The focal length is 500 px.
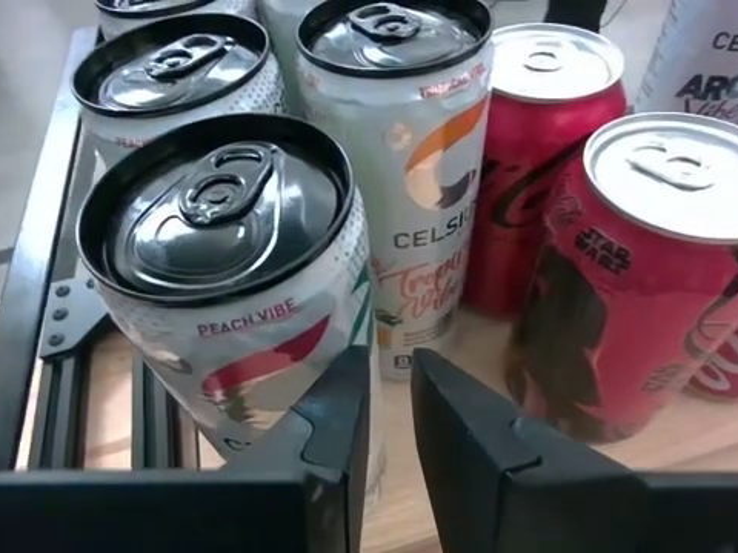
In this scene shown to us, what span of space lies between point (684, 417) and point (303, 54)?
0.212 meters

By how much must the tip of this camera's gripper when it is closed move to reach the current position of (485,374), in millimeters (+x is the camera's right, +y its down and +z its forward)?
(51, 27, 131)

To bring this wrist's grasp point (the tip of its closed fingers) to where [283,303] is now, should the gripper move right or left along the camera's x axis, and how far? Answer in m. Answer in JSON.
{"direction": "left", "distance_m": 0.020}

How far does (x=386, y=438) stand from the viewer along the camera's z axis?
222mm

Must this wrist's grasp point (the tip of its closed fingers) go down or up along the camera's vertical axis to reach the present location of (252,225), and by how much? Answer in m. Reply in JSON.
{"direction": "up", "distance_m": 0.030}

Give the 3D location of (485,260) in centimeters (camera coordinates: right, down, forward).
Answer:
(5.1, -0.7, 22.5)

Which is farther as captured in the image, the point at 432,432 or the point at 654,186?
the point at 654,186

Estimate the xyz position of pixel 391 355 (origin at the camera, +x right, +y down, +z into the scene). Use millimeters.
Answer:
(9, 35, 220)

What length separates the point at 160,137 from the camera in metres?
0.109

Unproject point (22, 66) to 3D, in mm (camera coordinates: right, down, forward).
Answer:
(-1793, -1086, 2470)

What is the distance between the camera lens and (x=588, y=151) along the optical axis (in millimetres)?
147

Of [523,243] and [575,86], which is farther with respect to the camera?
[523,243]

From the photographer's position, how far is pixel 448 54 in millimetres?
129

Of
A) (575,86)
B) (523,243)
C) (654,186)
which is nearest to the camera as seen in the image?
(654,186)

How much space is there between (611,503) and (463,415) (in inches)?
1.31

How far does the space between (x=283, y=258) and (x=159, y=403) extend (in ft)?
0.714

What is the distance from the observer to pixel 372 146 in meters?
0.135

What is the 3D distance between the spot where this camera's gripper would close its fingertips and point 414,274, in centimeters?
7.2

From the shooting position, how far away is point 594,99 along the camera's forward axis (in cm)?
16.8

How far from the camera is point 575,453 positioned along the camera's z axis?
0.063 metres

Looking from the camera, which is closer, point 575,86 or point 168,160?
point 168,160

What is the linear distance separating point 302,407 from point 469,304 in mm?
191

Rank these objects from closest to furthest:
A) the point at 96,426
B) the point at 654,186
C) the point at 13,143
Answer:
the point at 654,186, the point at 96,426, the point at 13,143

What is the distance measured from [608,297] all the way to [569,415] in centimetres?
7.1

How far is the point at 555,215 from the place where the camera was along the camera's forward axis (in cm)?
15.1

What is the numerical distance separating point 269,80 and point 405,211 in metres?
0.054

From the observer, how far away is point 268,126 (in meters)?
0.111
